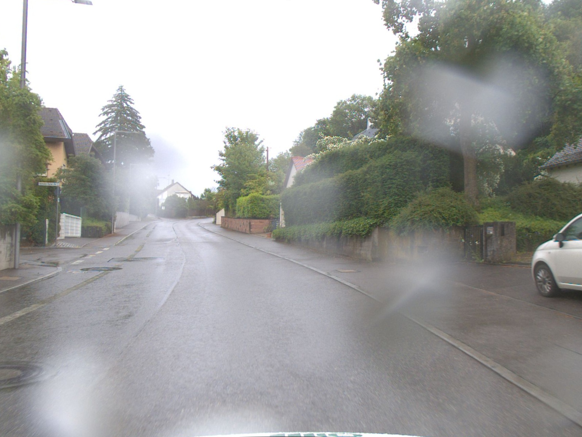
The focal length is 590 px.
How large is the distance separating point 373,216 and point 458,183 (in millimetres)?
3636

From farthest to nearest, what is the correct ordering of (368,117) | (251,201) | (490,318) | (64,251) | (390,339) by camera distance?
(251,201) → (368,117) → (64,251) → (490,318) → (390,339)

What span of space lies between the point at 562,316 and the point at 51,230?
27006 mm

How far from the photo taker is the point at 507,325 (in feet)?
25.4

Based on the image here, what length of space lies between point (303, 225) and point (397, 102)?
43.4ft

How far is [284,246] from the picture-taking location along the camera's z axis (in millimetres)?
30504

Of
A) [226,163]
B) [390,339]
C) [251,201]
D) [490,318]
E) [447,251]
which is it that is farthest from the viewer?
[226,163]

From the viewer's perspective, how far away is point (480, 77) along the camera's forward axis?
20.8 meters

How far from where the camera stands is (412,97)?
19928mm

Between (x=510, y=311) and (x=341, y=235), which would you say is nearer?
(x=510, y=311)

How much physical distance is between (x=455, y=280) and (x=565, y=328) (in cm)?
577

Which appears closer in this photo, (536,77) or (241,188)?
(536,77)

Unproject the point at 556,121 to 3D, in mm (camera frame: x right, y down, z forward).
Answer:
(10041, -3498, 22273)

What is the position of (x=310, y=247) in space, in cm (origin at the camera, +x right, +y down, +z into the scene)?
(97, 136, 2901)

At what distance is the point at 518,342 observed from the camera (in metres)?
6.76

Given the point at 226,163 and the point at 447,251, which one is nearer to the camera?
the point at 447,251

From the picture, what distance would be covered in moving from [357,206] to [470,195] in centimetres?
562

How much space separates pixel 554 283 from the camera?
10.5m

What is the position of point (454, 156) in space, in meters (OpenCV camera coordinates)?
(6.18, -2.24, 22.27)

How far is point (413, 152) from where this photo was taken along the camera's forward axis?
2138 cm

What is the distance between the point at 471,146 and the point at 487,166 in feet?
8.83

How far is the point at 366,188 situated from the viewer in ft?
73.1

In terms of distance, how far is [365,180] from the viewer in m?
22.8
